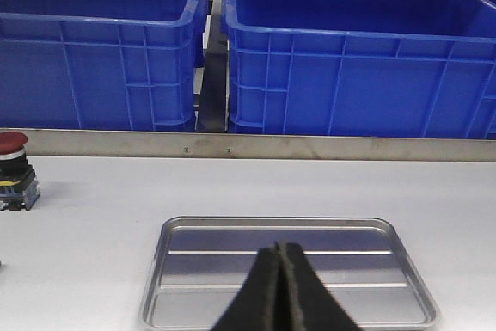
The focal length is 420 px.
Along the viewing direction, how far away is the grey metal tray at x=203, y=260? Use cm.
Answer: 39.1cm
What lateral correction lines the TCP up with the grey metal tray? Use cm.
Answer: 6.9cm to the left
